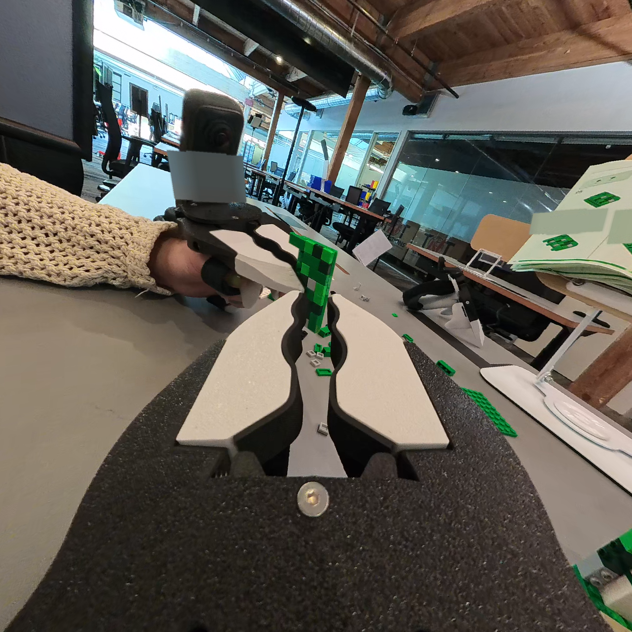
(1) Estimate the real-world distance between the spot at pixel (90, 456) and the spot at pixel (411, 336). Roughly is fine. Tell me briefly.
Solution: roughly 41 cm
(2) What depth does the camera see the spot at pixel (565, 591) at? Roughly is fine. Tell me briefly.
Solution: Somewhere near 4 cm.
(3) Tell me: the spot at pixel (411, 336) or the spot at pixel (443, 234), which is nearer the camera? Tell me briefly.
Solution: The spot at pixel (411, 336).
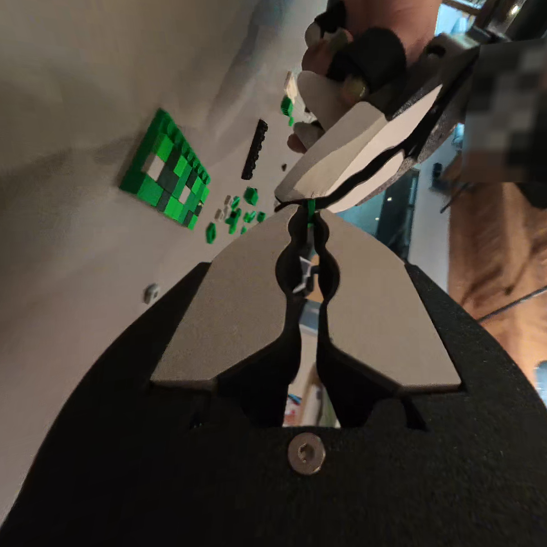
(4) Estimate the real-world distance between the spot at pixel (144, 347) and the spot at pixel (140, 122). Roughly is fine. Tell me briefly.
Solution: roughly 8 cm
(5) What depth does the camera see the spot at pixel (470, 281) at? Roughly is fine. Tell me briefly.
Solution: Somewhere near 462 cm.
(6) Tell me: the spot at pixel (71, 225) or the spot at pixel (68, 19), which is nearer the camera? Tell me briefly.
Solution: The spot at pixel (68, 19).
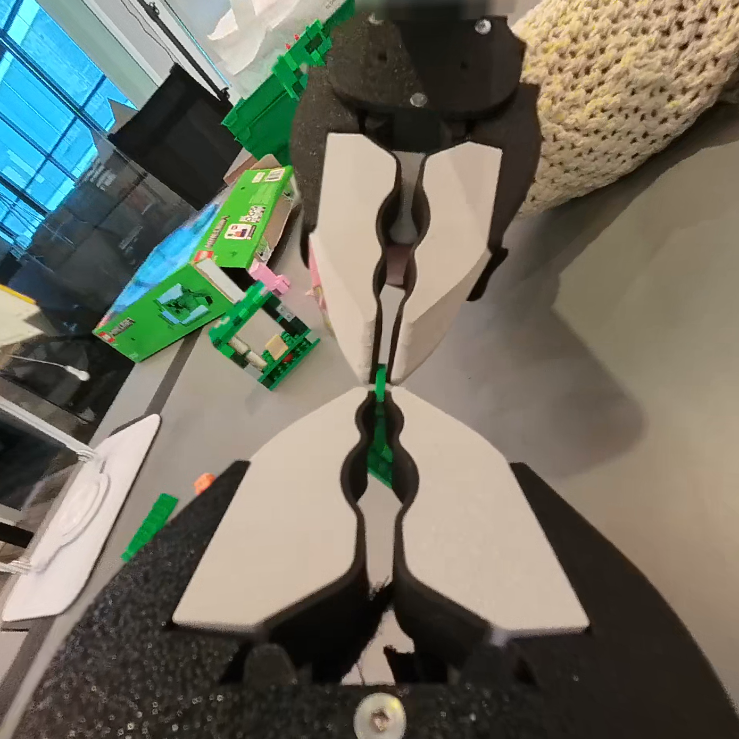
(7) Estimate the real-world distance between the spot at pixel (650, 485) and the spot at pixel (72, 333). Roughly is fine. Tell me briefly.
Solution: roughly 409 cm
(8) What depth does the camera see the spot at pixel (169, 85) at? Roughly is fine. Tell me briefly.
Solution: Somewhere near 169 cm.
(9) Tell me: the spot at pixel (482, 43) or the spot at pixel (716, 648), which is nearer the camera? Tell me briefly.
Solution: The spot at pixel (716, 648).
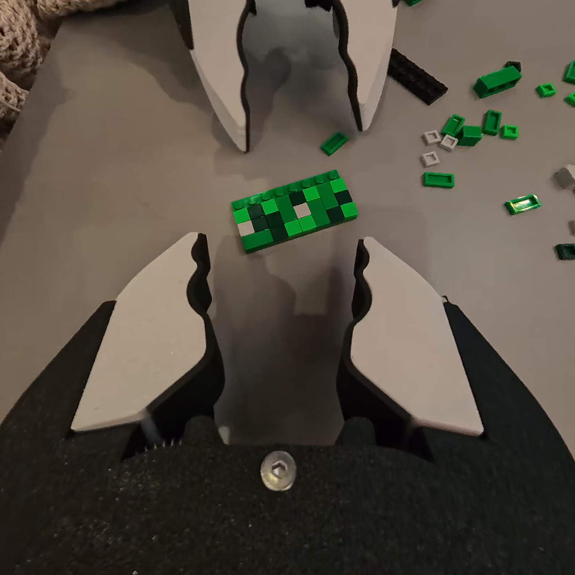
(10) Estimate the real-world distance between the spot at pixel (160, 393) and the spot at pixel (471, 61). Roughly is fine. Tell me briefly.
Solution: roughly 26 cm
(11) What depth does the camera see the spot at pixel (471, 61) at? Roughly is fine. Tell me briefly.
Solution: Somewhere near 19 cm.
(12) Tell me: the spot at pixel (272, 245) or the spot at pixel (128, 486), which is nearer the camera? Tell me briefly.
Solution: The spot at pixel (128, 486).
